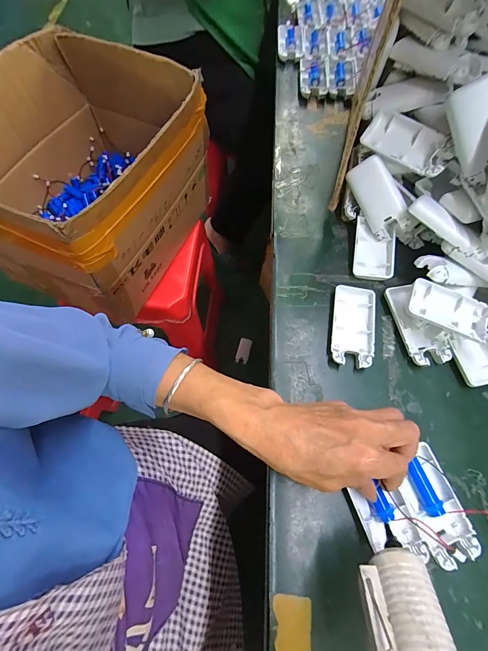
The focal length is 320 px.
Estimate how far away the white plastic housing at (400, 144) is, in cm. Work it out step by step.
Edges: (368, 125), (446, 164)
Actual span ≈ 9.3 cm
Apparent span = √((446 − 368)² + (164 − 125)²) = 87 px
Distance = focal length × actual span / apparent span = 320 × 9.3 / 87 = 34.2 cm
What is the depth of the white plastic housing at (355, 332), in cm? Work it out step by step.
Edges: (362, 288), (357, 368)
Actual span ≈ 8.9 cm
Apparent span = √((362 − 357)² + (368 − 288)²) = 80 px
Distance = focal length × actual span / apparent span = 320 × 8.9 / 80 = 35.6 cm
